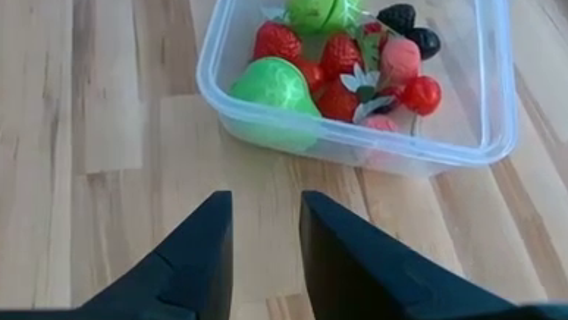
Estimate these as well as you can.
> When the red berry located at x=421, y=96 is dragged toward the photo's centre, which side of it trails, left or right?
right
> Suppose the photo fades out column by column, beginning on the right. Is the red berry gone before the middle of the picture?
yes
